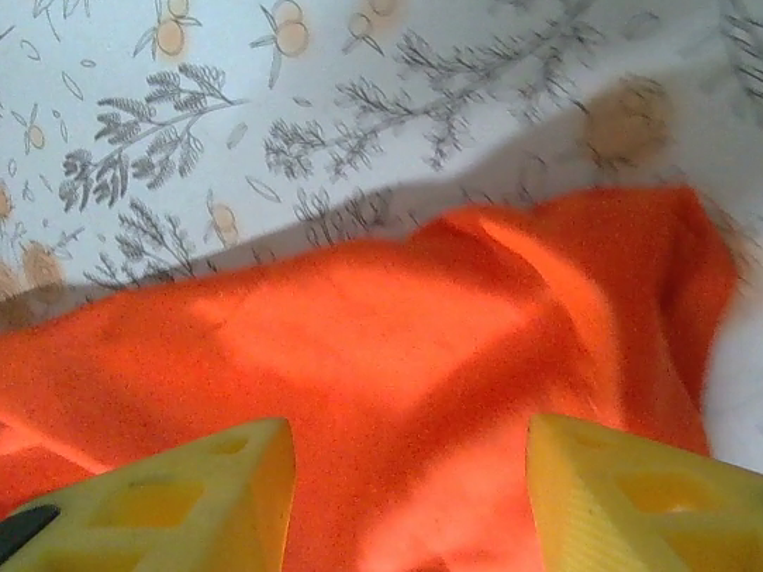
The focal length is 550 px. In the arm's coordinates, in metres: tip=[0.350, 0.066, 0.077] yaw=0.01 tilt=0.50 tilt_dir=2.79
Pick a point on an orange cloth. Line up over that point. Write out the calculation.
Orange cloth: at (407, 357)
Where the gripper would land: (491, 339)
Offset right in the image: about -0.025 m
Offset up in the image: about -0.012 m
Image right, in the arm's axes = (cos(yaw), sin(yaw)) = (cos(0.01), sin(0.01)) = (1.000, 0.010)
Image up, in the arm's axes = (-sin(yaw), cos(yaw)) = (-0.010, 1.000)
Move = offset right * image right + offset up * image up = -0.025 * (1.000, 0.010) + (-0.012) * (-0.010, 1.000) = (-0.025, -0.012) m
Goal = tip + move = (0.350, 0.066) + (-0.025, -0.012) = (0.325, 0.054) m
Distance to move = sqrt((-0.025)^2 + (-0.012)^2) = 0.028 m
Already lined up (within 0.02 m)? 0.028 >= 0.02, so no
